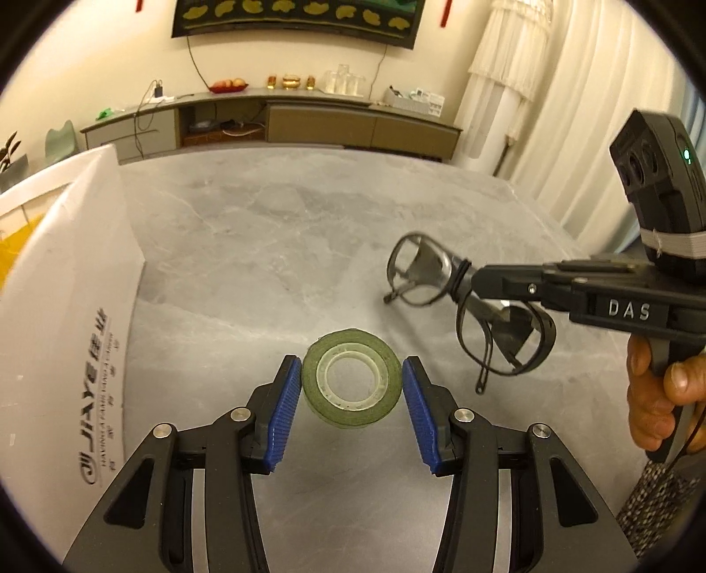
(1) Less than 80mm from the camera: is that where pixel (543, 357) is? True or false?
Solution: false
(2) I need to know if pixel (516, 403) is closer than 400mm to the camera. True or false?
Solution: true
(3) Which has more distance from the camera: pixel (378, 100) or pixel (482, 293)?
Solution: pixel (378, 100)
